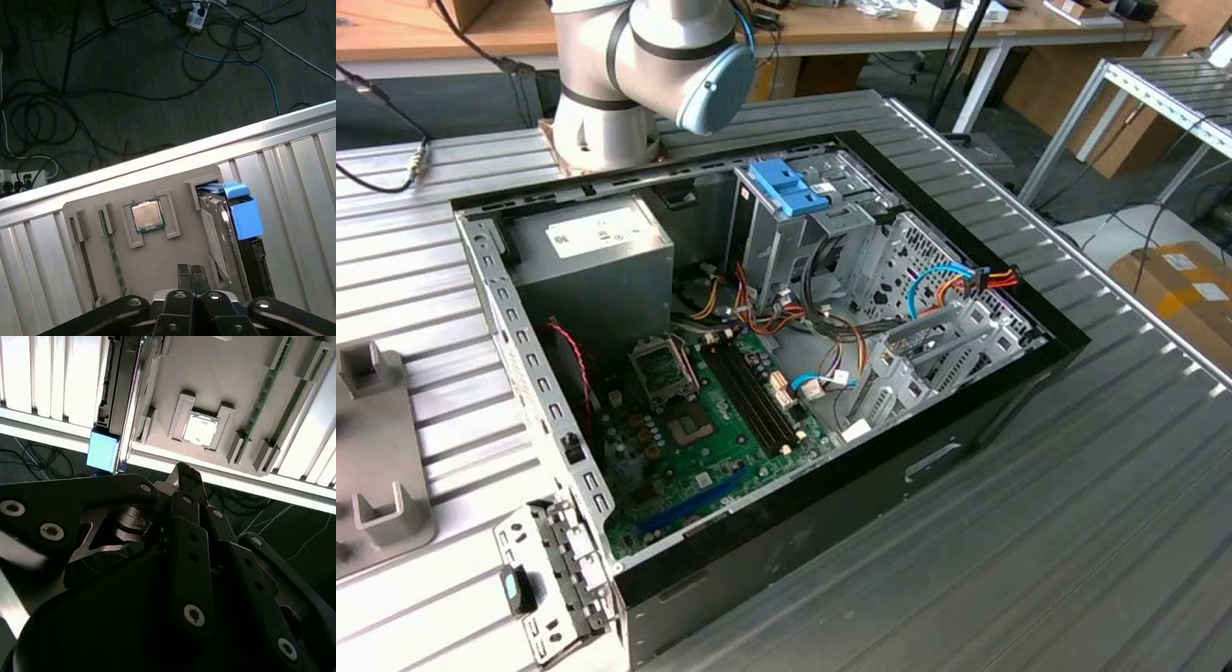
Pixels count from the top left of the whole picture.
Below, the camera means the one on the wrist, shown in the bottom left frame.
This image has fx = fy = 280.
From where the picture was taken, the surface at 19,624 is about 7.0 cm away.
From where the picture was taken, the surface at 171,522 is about 10.2 cm away.
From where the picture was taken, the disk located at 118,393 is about 17.6 cm away.
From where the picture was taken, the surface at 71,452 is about 122.2 cm away.
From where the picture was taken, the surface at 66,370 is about 31.1 cm away.
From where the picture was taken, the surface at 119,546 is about 12.0 cm away.
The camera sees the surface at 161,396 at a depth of 31.3 cm.
